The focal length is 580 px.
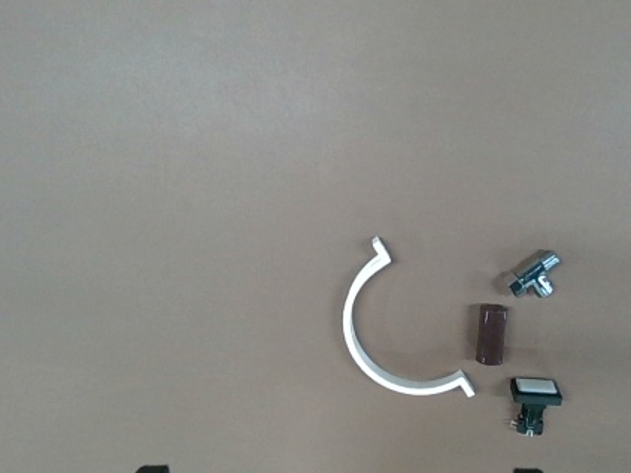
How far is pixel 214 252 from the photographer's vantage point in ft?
2.12

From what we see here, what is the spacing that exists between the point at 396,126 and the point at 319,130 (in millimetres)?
79

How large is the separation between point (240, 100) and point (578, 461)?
0.55 metres

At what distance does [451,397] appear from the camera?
629 millimetres

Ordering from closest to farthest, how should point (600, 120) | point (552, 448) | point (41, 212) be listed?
point (600, 120) < point (552, 448) < point (41, 212)

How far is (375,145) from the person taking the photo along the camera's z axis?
0.60 m

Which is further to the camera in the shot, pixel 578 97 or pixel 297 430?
pixel 297 430

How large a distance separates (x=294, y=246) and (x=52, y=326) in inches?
11.71

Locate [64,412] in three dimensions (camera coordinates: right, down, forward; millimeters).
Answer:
(-295, 209, 702)

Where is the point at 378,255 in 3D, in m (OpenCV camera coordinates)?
(0.066, 0.020, 0.598)

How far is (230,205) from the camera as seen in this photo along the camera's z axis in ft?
2.09

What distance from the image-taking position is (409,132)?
59.8cm

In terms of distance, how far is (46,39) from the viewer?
642mm

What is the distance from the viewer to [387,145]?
0.60m

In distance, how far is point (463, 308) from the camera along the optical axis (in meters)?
0.61

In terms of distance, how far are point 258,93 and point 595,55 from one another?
0.34 metres

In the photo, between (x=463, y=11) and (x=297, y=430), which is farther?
(x=297, y=430)

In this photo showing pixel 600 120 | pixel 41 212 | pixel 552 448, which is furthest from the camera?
pixel 41 212

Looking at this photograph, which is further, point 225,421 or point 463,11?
point 225,421

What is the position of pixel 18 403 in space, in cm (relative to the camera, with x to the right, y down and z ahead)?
(-35.0, 19.9, 70.9)

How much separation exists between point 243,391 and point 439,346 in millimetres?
229

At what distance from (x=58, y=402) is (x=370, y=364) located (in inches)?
14.77

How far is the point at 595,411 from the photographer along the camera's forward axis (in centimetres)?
60.5
